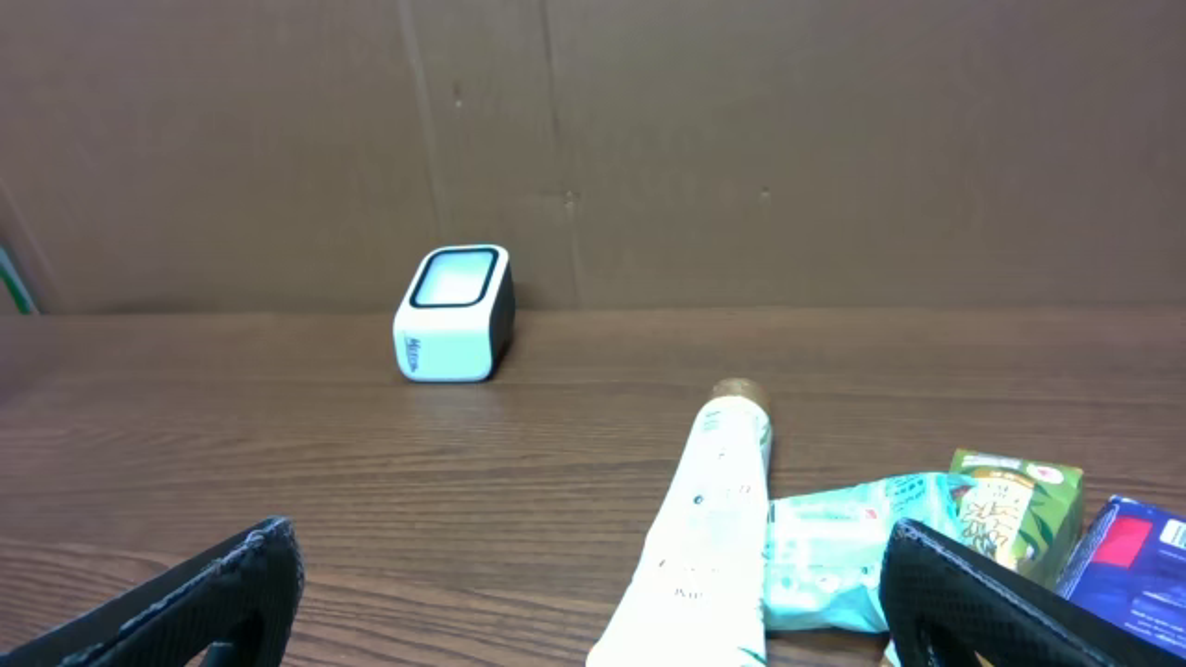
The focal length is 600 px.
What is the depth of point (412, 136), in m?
0.625
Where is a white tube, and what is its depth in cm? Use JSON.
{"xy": [686, 621], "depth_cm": 25.6}
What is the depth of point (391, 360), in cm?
59.1
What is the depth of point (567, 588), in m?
0.318
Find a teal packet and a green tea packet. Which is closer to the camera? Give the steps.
Teal packet: at (829, 527), depth ≈ 29.5 cm
Green tea packet: at (1023, 501), depth ≈ 26.4 cm
Compare the depths: 26.4 < 29.5
Answer: green tea packet
